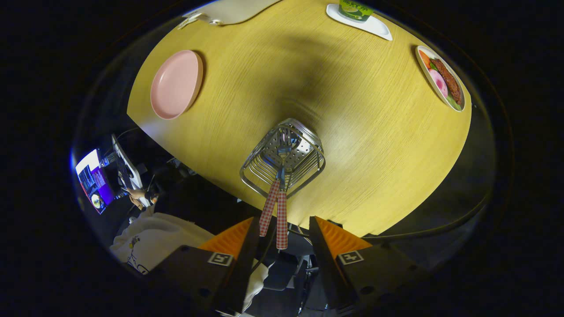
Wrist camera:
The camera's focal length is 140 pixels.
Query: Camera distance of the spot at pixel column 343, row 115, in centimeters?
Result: 21.5
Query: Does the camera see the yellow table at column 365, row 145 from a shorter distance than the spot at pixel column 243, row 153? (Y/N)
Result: Y.
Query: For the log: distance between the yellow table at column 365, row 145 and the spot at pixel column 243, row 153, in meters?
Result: 0.234
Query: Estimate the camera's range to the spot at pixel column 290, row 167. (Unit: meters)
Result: 0.267
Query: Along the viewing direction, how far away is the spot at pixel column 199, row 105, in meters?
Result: 0.242
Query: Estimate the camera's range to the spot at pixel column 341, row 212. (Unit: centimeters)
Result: 31.0
